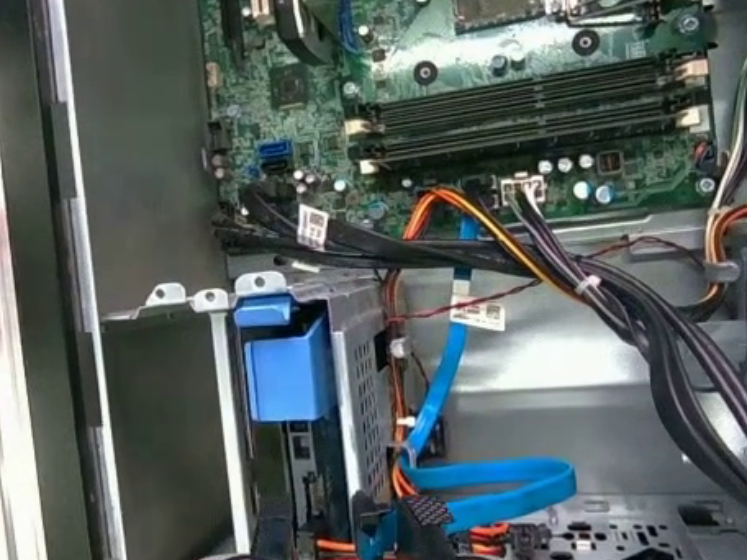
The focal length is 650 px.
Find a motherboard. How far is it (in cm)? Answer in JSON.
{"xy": [500, 33], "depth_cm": 31.5}
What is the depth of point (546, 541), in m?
0.300
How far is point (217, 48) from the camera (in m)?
0.361
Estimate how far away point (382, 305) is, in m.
0.281
